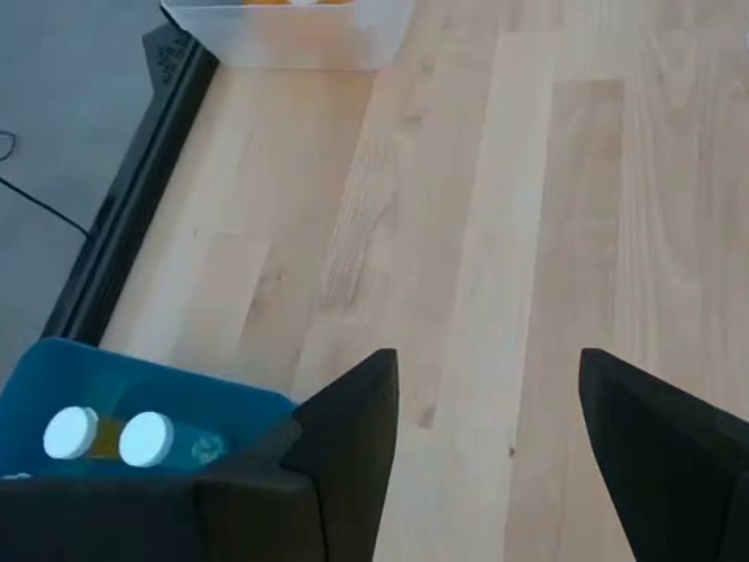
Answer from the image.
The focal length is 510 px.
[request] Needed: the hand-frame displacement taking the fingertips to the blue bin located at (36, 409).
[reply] The hand-frame displacement from the fingertips to the blue bin located at (36, 409) is 24.4 cm left, 10.9 cm down and 14.7 cm forward.
